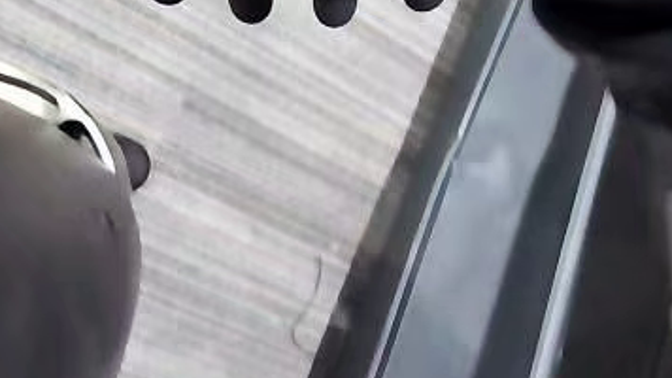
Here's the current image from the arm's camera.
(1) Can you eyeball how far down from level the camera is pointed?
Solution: 64 degrees
